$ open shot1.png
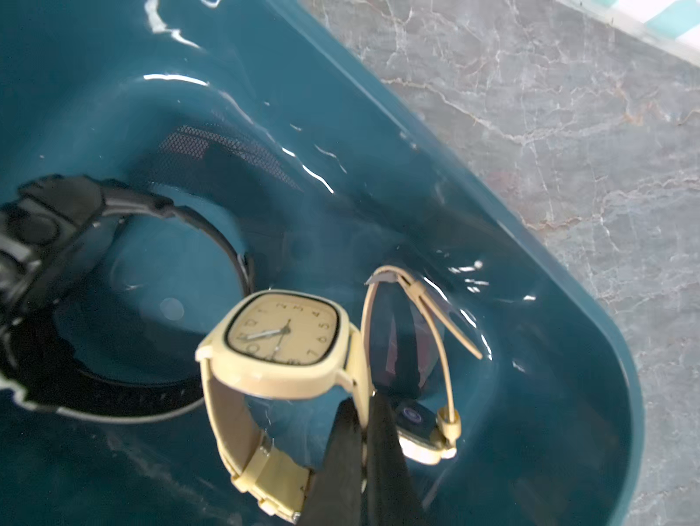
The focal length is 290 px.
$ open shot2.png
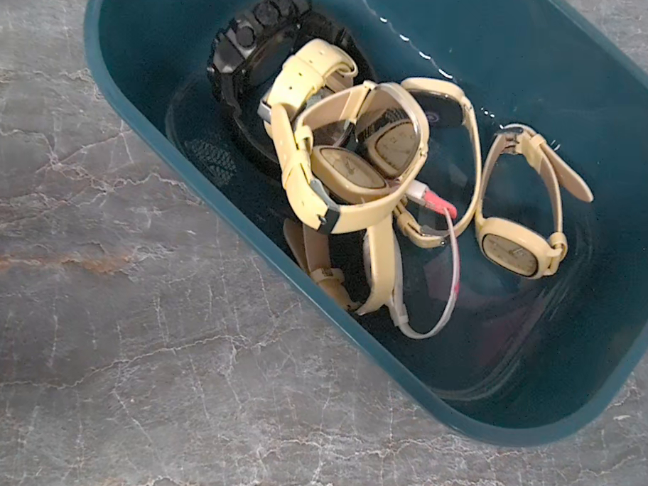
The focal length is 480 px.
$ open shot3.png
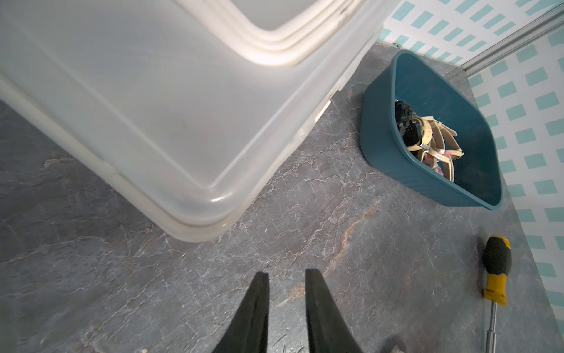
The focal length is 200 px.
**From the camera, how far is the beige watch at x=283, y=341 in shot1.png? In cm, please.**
7.5 cm

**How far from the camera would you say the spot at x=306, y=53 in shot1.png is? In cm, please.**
7.9 cm

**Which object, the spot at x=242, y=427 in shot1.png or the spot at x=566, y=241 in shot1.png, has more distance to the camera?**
The spot at x=566, y=241 in shot1.png

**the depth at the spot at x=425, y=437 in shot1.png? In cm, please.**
11.7 cm

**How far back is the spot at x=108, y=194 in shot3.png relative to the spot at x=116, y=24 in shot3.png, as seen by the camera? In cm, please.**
9.1 cm

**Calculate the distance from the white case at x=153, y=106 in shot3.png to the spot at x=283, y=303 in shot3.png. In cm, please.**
19.1 cm

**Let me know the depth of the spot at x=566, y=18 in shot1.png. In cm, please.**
16.1 cm

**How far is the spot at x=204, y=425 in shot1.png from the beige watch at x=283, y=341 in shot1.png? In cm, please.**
8.7 cm

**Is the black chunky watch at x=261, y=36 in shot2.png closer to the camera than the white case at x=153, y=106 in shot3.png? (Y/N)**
N

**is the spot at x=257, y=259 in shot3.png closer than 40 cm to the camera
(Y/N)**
Y

